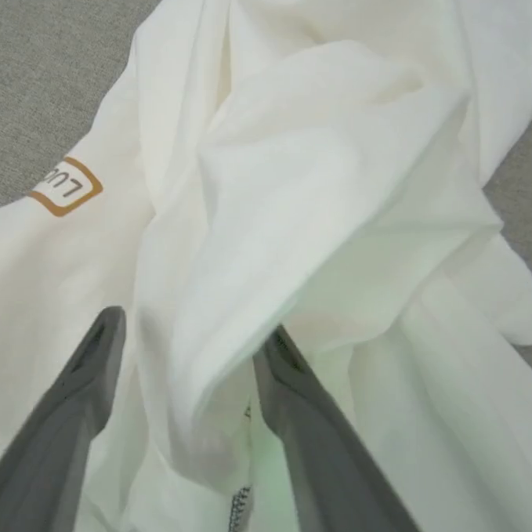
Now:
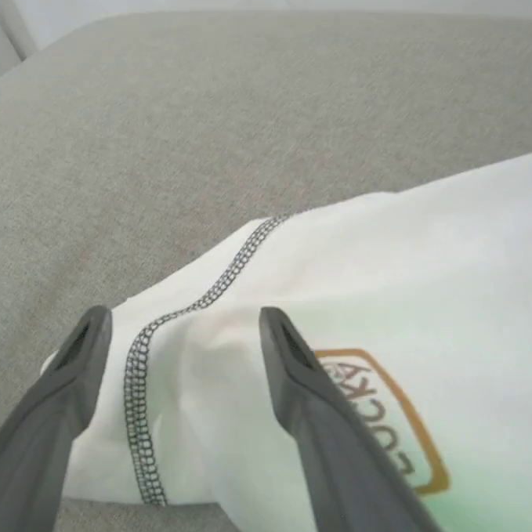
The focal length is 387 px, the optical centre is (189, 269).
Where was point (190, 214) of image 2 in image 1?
out of view
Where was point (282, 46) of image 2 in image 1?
out of view
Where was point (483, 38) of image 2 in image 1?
out of view
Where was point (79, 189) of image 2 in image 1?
out of view
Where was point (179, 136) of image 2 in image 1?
out of view
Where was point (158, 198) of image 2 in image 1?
out of view
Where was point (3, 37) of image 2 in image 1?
out of view
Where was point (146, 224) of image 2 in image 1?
out of view
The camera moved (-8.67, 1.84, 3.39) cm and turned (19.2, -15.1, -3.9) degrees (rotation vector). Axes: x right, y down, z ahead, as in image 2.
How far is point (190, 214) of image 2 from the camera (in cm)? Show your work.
Same point in image 1: out of view, so can't triangulate
Depth by eye: about 20.2 cm
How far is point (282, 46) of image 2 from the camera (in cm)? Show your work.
Same point in image 1: out of view, so can't triangulate
Depth by eye: about 29.5 cm
